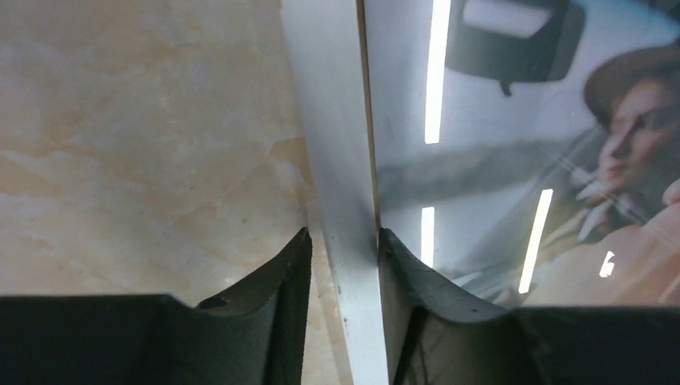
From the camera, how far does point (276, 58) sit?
11.5 cm

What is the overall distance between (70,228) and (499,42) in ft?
0.587

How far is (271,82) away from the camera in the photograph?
0.389 feet

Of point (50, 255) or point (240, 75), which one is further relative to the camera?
point (50, 255)

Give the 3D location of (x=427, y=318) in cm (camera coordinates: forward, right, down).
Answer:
(6.6, 1.6, 2.4)

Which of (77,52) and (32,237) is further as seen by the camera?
(32,237)

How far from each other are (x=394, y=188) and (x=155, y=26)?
10.3 cm

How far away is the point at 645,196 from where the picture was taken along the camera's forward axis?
16.8 cm

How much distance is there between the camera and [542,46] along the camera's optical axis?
4.86 inches

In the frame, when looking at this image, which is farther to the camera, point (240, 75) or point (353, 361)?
point (353, 361)

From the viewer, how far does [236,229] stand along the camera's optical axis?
150 mm

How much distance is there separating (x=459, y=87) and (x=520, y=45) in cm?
2.4

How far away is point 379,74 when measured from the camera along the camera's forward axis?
4.80 inches

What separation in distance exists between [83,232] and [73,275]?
2.7cm

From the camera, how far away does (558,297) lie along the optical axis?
0.204m

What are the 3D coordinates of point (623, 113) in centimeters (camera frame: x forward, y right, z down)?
(14.2, 11.5, -3.3)

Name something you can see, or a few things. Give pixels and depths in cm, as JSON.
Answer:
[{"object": "table", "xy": [120, 120], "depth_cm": 11.8}]

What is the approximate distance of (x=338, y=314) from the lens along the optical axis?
0.190m
